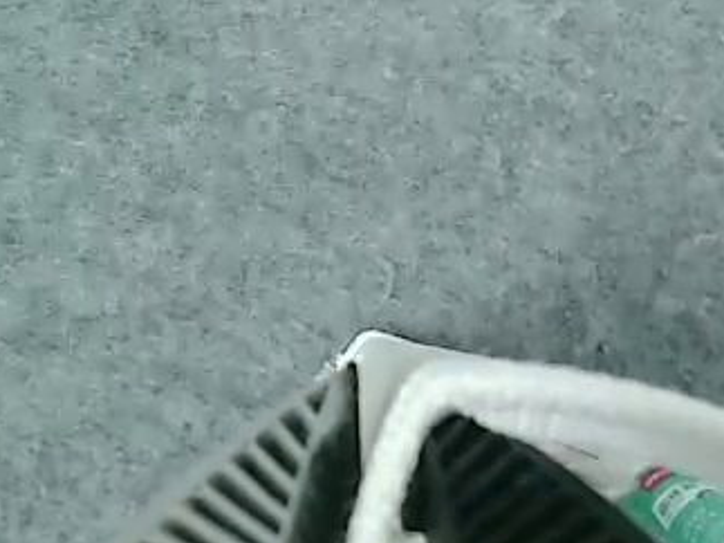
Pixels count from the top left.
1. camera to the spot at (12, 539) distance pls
The distance between the lens and the spot at (12, 539) is 28.1 centimeters.
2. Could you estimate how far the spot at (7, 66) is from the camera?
From the lens, the spot at (7, 66) is about 33.0 centimeters away.
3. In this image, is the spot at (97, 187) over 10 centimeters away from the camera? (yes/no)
Yes.
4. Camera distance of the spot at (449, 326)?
The camera depth at the spot at (449, 326) is 30.5 centimeters.
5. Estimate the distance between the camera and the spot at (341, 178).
The z-distance from the camera to the spot at (341, 178) is 32.0 centimeters.
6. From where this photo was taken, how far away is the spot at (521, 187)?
Relative to the camera, the spot at (521, 187) sits at a depth of 32.1 centimeters.
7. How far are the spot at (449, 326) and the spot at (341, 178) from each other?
distance from the spot at (449, 326) to the spot at (341, 178) is roughly 5.8 centimeters
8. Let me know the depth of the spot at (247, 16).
Relative to the camera, the spot at (247, 16) sits at a depth of 33.8 centimeters.
